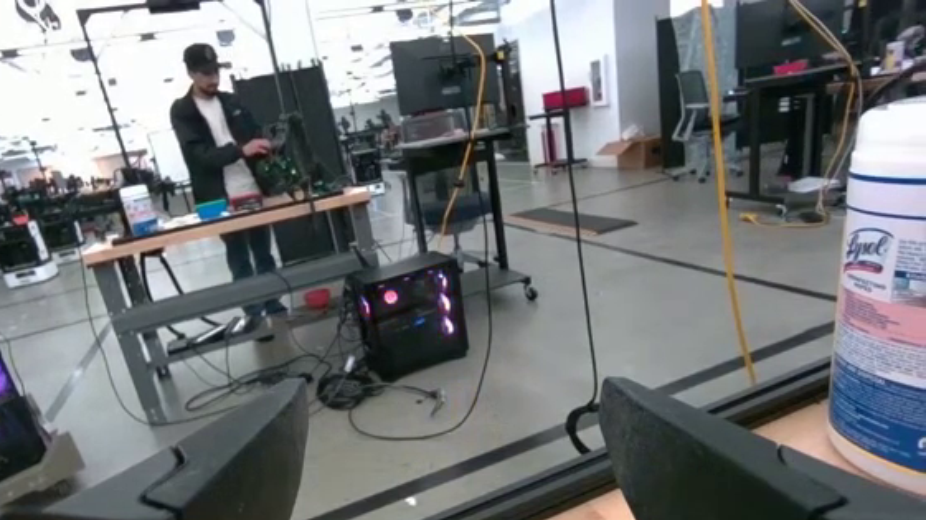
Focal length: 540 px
Depth-wise, along the approach, the white canister at pixel (880,321) lies in front of the fingers by 45 millimetres.
Relative to the jaws, the side-to-side position of the white canister at pixel (880,321) is 128 millimetres right.
